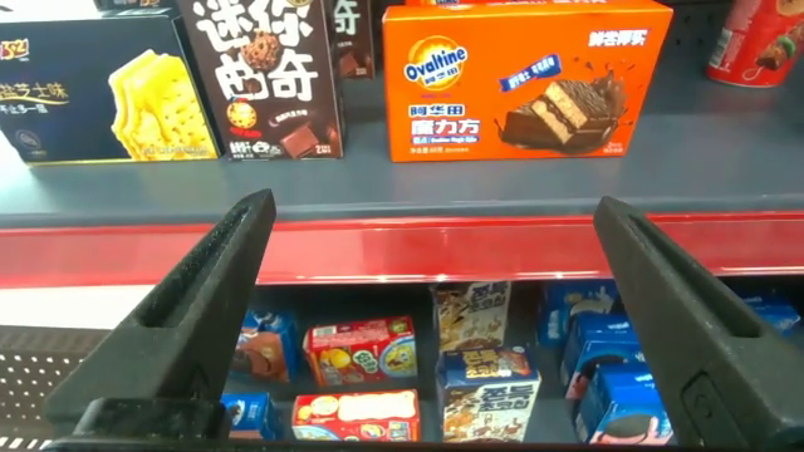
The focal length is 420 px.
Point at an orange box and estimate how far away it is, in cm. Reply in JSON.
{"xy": [521, 82], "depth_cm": 27.6}
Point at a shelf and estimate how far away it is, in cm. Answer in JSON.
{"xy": [415, 245], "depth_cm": 26.5}
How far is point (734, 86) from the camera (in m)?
0.414
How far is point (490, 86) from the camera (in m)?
0.278
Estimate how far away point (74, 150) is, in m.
0.326
